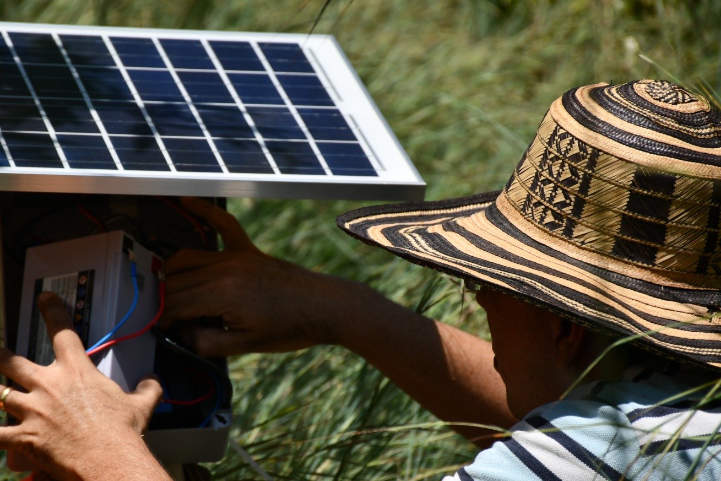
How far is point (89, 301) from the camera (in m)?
4.066
